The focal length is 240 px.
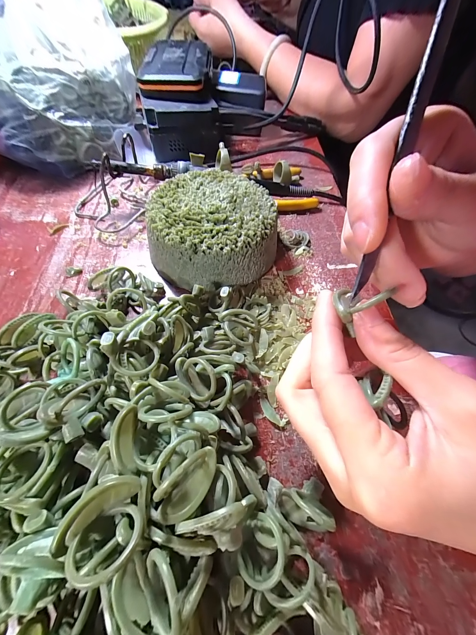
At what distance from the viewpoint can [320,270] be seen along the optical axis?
214 mm

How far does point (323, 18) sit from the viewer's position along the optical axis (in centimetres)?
28.2

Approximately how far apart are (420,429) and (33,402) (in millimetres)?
179

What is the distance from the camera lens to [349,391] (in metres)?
0.089

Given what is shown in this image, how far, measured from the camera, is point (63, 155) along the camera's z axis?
245mm

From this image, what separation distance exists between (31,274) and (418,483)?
0.268m

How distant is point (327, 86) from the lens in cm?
33.7

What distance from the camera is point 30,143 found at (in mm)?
230

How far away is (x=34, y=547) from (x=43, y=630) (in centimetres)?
2.7

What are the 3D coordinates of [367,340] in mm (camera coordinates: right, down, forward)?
(56, 10, 104)

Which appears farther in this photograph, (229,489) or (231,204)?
(231,204)

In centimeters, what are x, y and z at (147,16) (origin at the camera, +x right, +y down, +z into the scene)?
(-14.7, -48.5, 39.1)

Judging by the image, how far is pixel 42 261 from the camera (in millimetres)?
205

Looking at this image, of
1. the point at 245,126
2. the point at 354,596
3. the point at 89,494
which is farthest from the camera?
the point at 245,126

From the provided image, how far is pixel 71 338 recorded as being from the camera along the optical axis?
0.444 ft

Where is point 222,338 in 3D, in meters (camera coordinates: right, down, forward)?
(-0.011, 0.014, 0.165)

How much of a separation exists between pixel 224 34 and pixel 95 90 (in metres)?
0.261

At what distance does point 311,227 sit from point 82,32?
33.8cm

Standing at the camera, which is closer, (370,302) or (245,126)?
(370,302)

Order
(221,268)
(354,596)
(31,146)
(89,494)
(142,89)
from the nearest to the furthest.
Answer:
(89,494) → (354,596) → (221,268) → (31,146) → (142,89)

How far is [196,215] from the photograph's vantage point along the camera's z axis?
0.177 metres

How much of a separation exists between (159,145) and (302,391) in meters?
0.298

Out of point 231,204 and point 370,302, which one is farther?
point 231,204
